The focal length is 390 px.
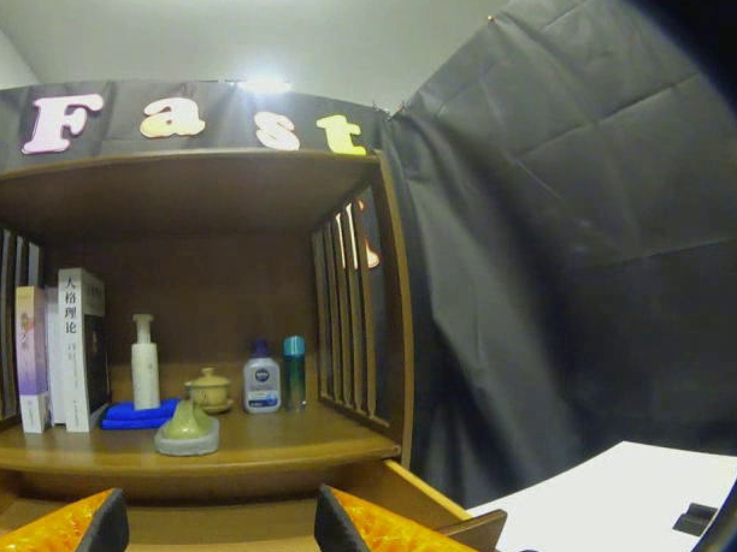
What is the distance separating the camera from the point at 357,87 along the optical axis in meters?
1.909

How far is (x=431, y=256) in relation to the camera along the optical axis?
1.357 metres

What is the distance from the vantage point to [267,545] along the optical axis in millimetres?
337

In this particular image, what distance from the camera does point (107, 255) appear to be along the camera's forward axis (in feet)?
2.077

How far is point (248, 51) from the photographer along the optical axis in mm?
1647

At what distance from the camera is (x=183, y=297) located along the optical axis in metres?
0.675

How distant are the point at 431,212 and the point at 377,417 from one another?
104.9 centimetres

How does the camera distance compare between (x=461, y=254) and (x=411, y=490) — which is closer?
(x=411, y=490)

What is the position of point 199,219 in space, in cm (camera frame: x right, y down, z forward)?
(-27.7, -11.8, 62.1)

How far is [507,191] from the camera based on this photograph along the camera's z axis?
44.60 inches

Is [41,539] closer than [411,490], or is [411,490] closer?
[41,539]

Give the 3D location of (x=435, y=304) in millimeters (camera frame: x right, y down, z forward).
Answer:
(219, 98, 1266)

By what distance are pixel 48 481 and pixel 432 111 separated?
1.699 m

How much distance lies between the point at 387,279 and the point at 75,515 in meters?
0.410

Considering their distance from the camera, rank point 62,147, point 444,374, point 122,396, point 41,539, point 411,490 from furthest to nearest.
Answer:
point 444,374 > point 62,147 > point 122,396 > point 411,490 > point 41,539

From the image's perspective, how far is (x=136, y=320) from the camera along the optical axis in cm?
55.6

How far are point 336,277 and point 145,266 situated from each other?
363mm

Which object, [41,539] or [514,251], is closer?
[41,539]

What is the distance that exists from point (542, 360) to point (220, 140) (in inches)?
45.13

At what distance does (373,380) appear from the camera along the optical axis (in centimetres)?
51.6

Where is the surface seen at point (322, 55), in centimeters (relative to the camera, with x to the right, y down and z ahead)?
(-10.3, -133.8, 178.1)

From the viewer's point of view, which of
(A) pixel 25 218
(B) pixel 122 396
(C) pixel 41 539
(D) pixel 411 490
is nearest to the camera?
(C) pixel 41 539

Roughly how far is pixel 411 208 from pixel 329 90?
97.9 cm
